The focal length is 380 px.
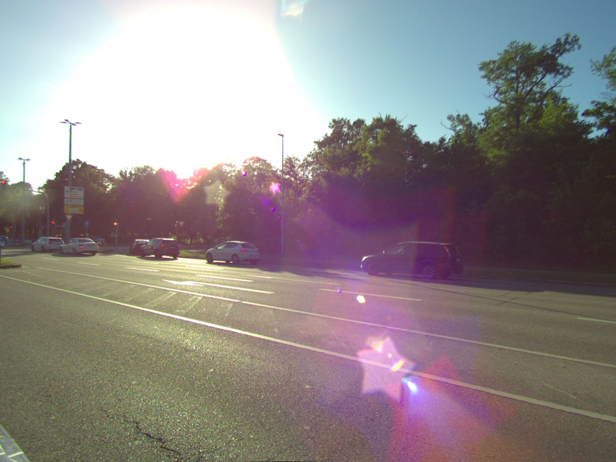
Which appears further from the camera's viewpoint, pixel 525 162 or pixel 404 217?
pixel 404 217

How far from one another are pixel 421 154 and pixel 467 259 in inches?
605

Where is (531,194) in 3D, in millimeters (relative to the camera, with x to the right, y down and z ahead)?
(12292, -1963, 21782)

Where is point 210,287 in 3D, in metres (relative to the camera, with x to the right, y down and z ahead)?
(-2.76, 1.55, 10.71)

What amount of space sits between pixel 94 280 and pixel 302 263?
14.2 meters

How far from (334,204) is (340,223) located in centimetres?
188

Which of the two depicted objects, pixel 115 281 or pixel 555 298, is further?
pixel 115 281

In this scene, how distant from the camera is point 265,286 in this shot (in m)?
11.2

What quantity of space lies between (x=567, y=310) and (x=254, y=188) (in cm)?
3758

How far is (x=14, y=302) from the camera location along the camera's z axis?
816cm

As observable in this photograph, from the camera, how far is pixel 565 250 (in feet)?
67.3

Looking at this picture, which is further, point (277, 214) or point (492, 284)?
point (277, 214)

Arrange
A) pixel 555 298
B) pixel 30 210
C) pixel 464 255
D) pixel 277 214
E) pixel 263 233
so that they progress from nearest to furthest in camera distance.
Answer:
pixel 555 298 < pixel 464 255 < pixel 277 214 < pixel 263 233 < pixel 30 210

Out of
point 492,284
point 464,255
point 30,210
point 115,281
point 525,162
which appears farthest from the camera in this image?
point 30,210

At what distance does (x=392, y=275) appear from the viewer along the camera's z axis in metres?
17.3

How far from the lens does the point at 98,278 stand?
42.4 ft

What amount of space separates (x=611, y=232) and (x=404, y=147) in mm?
15791

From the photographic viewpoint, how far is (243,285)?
36.5ft

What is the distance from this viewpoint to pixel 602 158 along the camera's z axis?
23120 mm

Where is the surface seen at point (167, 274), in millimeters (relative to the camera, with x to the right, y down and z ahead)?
(-5479, 1628, 14685)

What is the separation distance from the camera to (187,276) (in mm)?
14008

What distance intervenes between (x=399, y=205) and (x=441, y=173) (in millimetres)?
4308

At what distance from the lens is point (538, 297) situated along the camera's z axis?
32.6 feet
